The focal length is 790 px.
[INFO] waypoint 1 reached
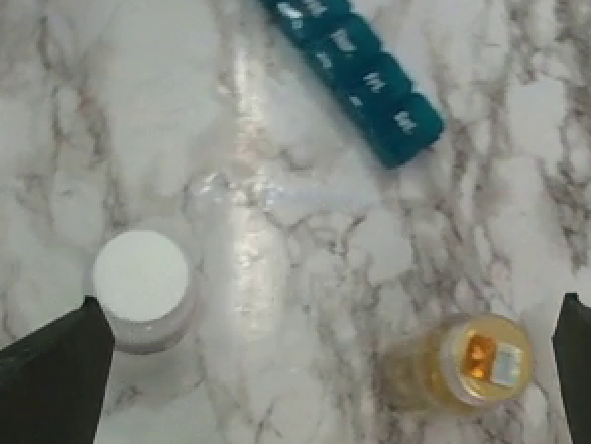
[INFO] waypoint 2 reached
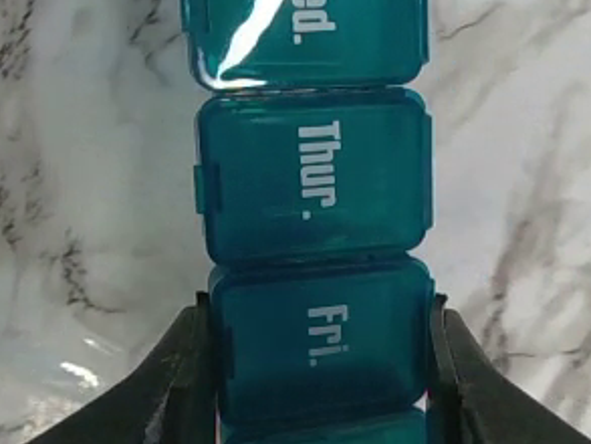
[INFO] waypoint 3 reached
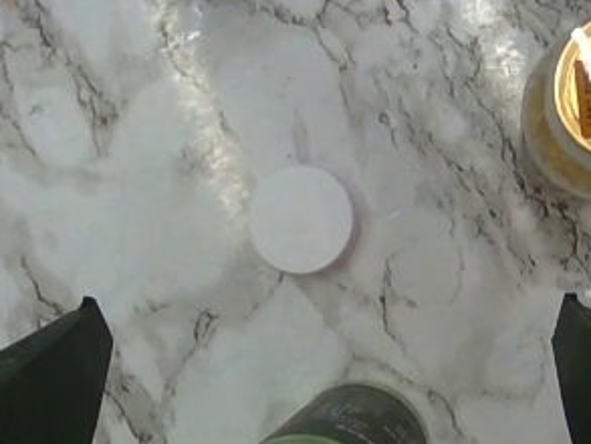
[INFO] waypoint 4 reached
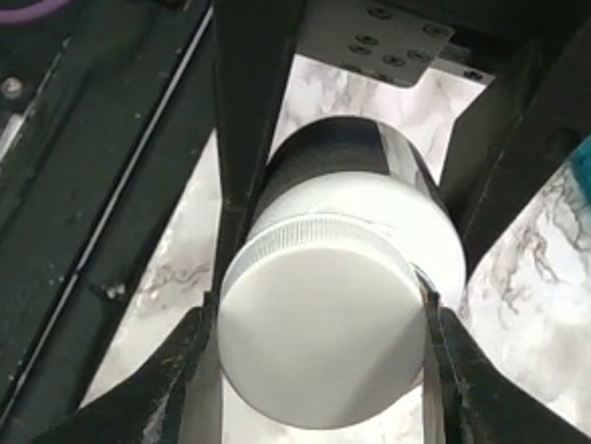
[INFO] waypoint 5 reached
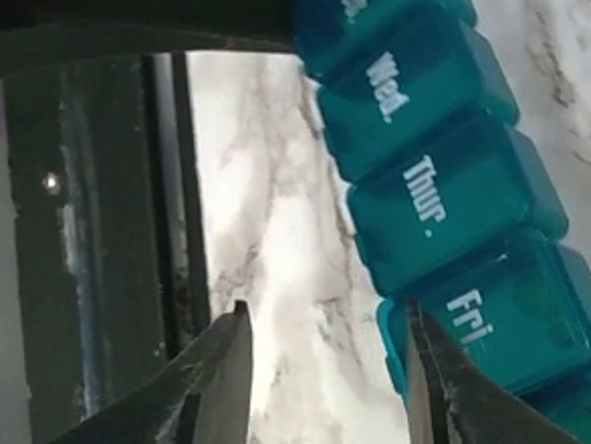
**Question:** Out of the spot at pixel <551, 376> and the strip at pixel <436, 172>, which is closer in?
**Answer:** The spot at pixel <551, 376>

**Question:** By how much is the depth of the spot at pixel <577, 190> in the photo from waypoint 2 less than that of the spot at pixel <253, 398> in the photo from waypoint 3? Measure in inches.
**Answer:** 4 inches

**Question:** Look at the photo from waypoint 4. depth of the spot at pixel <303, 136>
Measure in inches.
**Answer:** ~8 inches

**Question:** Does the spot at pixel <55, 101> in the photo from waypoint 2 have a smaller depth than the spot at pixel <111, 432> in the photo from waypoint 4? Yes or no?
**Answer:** No

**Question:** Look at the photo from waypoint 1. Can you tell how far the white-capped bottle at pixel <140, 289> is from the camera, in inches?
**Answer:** ~13 inches

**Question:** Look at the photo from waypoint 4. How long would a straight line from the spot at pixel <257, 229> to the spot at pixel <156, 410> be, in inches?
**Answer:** ~3 inches

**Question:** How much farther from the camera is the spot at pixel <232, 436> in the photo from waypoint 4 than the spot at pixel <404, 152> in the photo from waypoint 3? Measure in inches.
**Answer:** 5 inches

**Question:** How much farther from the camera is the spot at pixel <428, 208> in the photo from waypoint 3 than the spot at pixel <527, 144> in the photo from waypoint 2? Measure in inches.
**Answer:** 3 inches

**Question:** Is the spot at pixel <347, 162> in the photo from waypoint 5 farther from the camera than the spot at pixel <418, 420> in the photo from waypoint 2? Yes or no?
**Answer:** Yes

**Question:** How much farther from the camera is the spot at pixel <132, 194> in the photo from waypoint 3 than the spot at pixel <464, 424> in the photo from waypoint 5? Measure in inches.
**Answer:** 9 inches

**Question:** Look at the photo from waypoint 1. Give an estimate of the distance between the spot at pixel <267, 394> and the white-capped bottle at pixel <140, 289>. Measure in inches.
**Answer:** ~5 inches

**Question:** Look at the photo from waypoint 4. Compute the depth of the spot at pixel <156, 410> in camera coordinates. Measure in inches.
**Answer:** ~4 inches

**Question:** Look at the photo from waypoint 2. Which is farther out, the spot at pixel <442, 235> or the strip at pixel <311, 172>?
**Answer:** The spot at pixel <442, 235>

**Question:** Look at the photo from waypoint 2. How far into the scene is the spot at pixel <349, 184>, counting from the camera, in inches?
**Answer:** ~5 inches

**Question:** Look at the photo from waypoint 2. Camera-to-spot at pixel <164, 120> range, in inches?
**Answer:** ~7 inches

